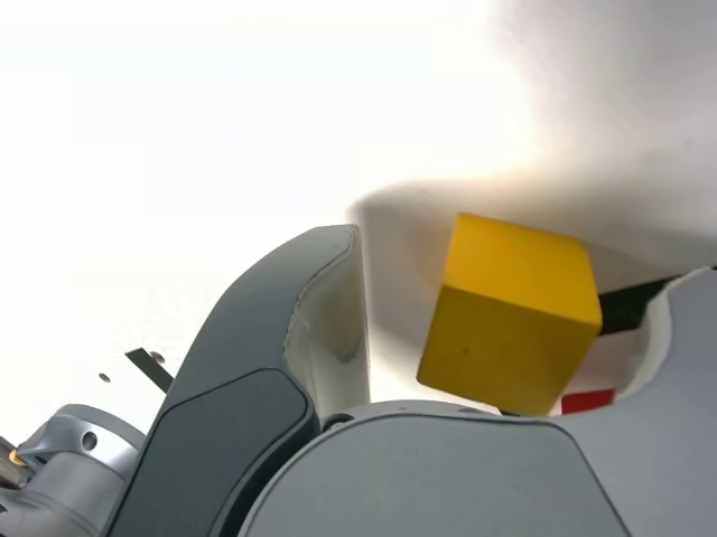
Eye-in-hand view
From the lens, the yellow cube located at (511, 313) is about 4 inches away.
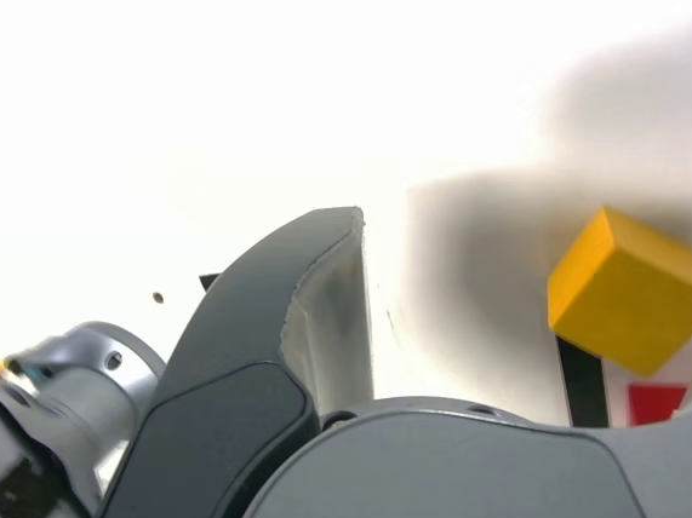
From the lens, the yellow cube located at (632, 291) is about 6 inches away.
